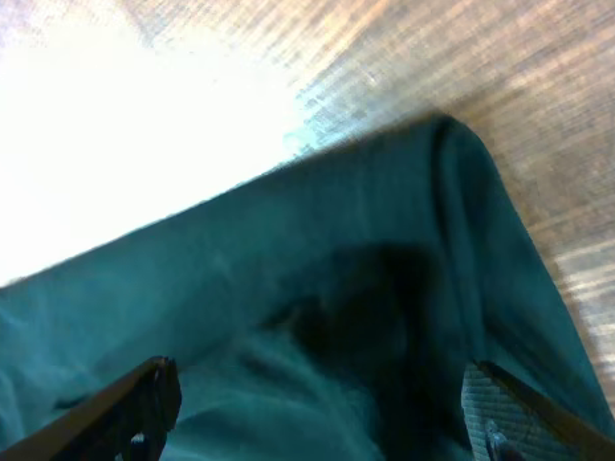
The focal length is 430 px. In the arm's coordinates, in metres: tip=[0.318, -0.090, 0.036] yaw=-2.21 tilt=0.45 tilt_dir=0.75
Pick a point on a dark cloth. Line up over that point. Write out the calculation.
Dark cloth: at (322, 290)
Where the gripper would land: (384, 289)
Offset right in the image ≈ -0.021 m
Offset up in the image ≈ -0.006 m
Image right, in the arm's axes = (cos(yaw), sin(yaw)) = (cos(-2.21), sin(-2.21)) = (-0.597, -0.803)
Image up, in the arm's axes = (-sin(yaw), cos(yaw)) = (0.803, -0.597)
Move = offset right × image right + offset up × image up = -0.021 × (-0.597, -0.803) + (-0.006) × (0.803, -0.597) = (0.008, 0.020) m
Target = tip + move = (0.318, -0.090) + (0.008, 0.020) = (0.326, -0.070) m
Distance to move = √(0.008² + 0.020²) = 0.022 m
Already lined up (within 0.02 m)? 0.022 ≥ 0.02, so no
